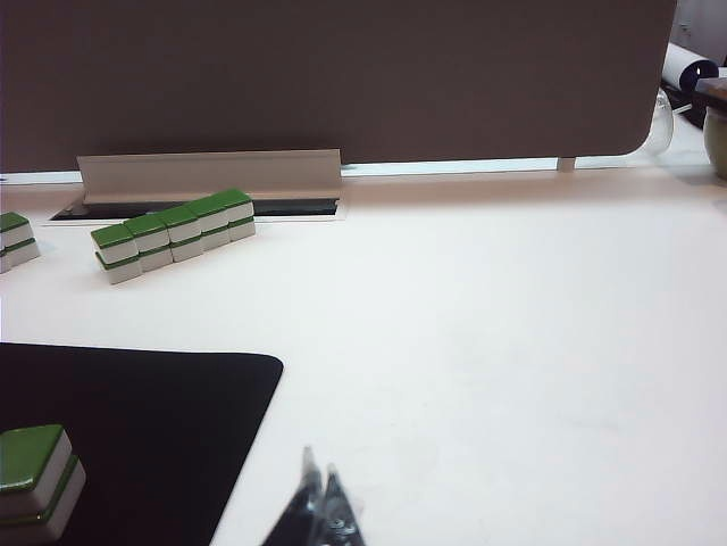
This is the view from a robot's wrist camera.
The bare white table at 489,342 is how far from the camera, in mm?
416

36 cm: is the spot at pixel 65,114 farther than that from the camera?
yes

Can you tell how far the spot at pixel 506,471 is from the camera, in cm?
31.0

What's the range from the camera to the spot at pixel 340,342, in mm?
425

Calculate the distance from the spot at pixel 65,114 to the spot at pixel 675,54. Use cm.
110.1

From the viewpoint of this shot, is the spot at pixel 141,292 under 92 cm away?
yes

